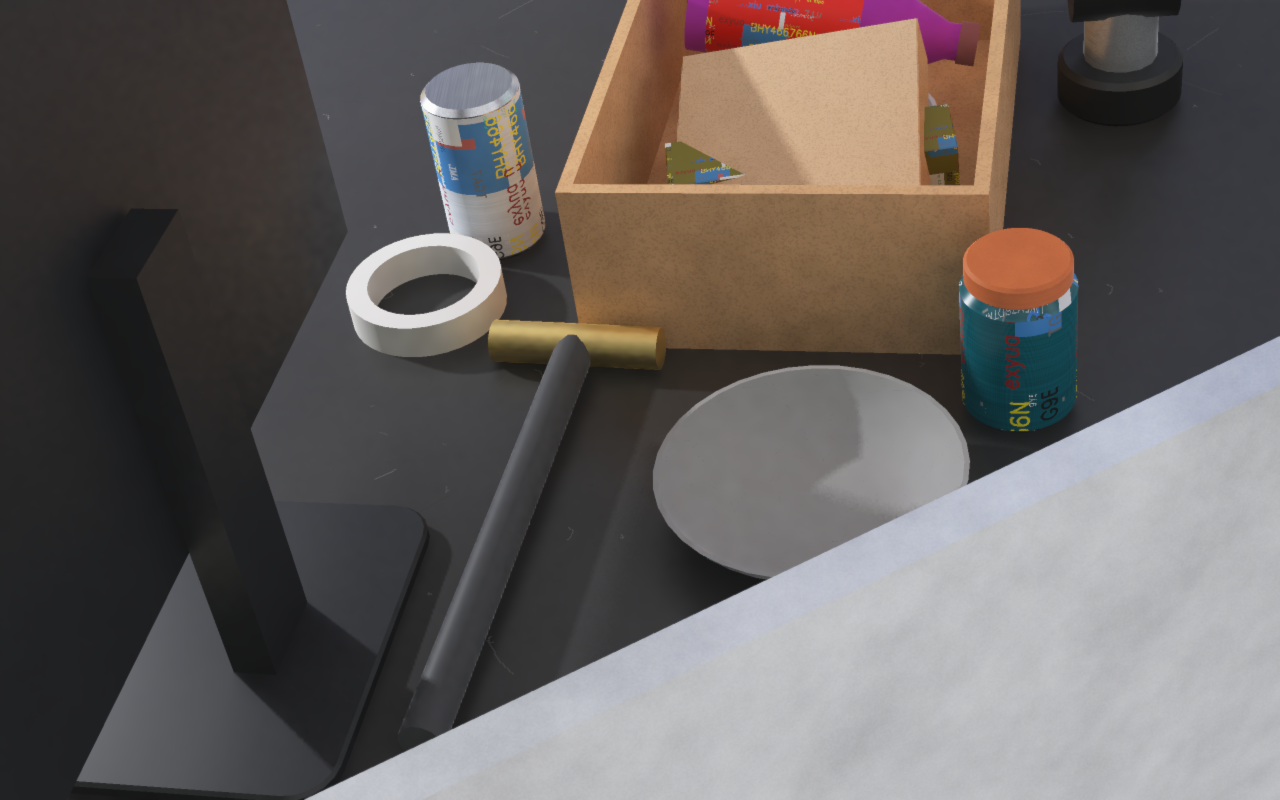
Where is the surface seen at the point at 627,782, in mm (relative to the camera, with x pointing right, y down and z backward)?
(-4, 121, -641)

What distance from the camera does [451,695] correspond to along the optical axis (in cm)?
106.0

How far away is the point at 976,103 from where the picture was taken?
146.0 centimetres

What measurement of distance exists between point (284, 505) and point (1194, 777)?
59.5 cm

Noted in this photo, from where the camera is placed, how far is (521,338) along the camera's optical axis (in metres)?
1.28

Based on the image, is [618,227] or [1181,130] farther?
[1181,130]

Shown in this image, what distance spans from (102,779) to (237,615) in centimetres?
10.9

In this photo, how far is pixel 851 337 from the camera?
49.57 inches

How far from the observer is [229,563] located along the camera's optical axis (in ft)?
3.44

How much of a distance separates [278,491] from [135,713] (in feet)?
0.62

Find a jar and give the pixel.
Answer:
(1018, 329)

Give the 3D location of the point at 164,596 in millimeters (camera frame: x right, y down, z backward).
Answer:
(-241, 99, -1025)

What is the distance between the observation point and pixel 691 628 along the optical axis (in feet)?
2.10

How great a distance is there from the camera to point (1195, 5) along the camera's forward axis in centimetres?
153.1

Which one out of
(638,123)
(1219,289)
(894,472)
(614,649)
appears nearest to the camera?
(614,649)

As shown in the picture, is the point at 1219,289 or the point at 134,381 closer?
the point at 134,381

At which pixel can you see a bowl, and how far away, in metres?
[803,464], 1.187 metres

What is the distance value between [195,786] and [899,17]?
71.0 centimetres

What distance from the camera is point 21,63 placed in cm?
87.6
